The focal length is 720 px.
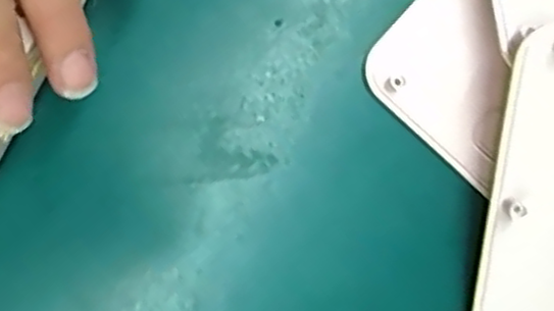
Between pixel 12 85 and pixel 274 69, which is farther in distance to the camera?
pixel 274 69

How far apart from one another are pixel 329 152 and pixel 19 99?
126mm

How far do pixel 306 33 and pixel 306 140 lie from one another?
43 millimetres

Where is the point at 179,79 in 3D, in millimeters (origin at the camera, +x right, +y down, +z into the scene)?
(-39, -30, 278)

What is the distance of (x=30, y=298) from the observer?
265mm

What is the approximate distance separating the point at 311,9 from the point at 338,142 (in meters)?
0.054

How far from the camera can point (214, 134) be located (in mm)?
279

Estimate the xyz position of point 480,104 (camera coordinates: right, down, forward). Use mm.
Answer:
(78, -21, 291)

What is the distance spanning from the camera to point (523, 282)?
278mm

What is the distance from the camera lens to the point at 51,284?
0.877 feet

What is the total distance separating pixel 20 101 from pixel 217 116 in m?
0.091

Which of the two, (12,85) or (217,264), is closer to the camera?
(12,85)

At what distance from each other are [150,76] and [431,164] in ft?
0.378

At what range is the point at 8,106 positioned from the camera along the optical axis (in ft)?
0.668

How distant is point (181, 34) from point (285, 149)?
61 millimetres

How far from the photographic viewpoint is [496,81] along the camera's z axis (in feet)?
0.954

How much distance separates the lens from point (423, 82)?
0.288 meters

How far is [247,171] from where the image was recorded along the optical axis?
0.920 ft

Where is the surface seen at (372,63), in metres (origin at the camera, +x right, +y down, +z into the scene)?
(0.037, -0.037, 0.288)

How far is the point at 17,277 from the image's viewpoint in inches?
10.43
